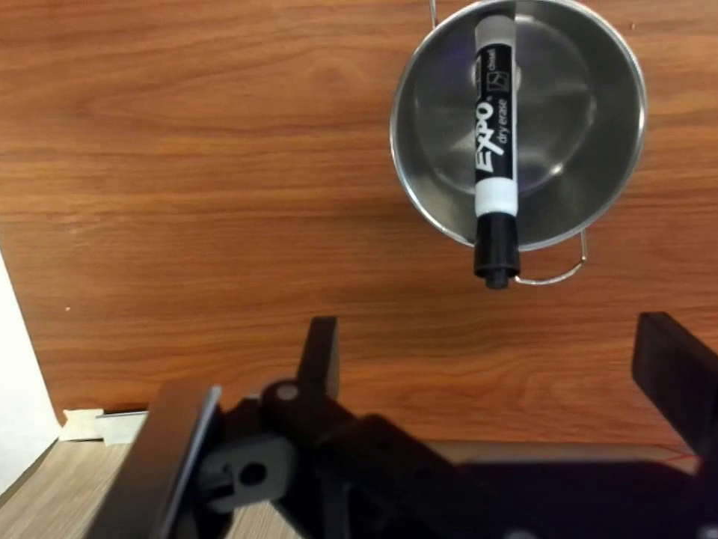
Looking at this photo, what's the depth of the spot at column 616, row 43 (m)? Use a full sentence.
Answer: The distance from the camera to the spot at column 616, row 43 is 0.175 m.
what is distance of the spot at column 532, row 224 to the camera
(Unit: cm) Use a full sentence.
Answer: The camera is separated from the spot at column 532, row 224 by 23.5 cm.
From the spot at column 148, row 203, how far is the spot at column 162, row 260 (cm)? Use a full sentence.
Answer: The 3D distance between the spot at column 148, row 203 and the spot at column 162, row 260 comes to 3.5 cm.
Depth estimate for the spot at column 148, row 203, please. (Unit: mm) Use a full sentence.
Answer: Looking through the camera, the spot at column 148, row 203 is about 318 mm away.
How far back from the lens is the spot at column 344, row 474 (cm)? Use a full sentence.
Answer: The estimated depth of the spot at column 344, row 474 from the camera is 9.0 cm.
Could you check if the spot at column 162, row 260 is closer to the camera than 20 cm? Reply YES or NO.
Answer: NO.
